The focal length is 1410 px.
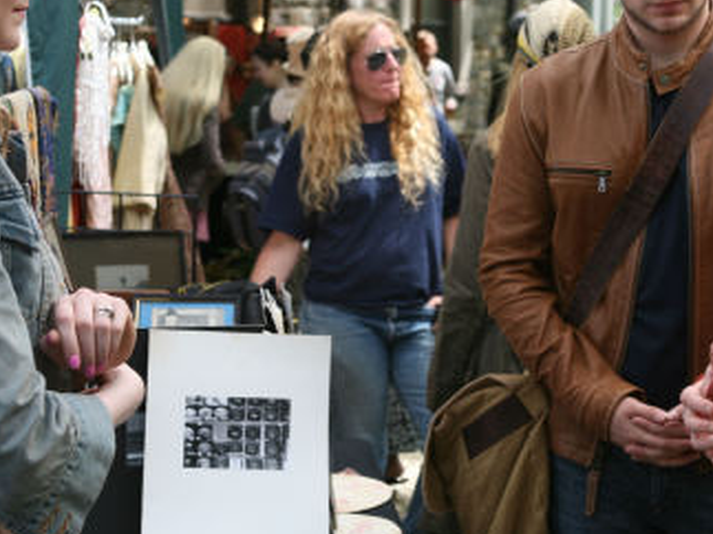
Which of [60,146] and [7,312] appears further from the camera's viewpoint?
[60,146]

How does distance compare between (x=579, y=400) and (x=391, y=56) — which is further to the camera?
(x=391, y=56)

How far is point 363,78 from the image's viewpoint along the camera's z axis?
16.3 feet

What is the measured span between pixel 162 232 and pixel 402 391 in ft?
3.68

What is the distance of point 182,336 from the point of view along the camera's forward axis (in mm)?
2765

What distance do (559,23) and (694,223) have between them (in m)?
1.39

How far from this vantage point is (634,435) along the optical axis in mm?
2542

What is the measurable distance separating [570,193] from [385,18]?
2510mm

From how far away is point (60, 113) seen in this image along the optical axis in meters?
4.98

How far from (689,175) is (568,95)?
31 cm

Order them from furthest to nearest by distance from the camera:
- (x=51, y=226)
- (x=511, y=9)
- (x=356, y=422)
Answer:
1. (x=511, y=9)
2. (x=356, y=422)
3. (x=51, y=226)

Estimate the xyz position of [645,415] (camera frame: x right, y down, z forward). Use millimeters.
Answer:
(519, 267, 2520)

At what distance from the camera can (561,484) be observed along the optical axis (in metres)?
2.82

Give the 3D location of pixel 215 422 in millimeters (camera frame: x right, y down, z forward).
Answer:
(-272, 300, 2759)

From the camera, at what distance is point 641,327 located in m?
2.68

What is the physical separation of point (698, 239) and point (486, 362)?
4.72 ft

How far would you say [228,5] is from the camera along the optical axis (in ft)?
50.7

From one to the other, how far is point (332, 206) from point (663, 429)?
2.60 metres

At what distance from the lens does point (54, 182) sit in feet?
15.2

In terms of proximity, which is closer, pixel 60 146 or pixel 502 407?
pixel 502 407

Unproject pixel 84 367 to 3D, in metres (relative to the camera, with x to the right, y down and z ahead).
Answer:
(-0.32, 0.12, 1.71)

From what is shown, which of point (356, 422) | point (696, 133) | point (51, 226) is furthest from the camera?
point (356, 422)

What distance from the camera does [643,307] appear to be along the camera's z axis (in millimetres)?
2676
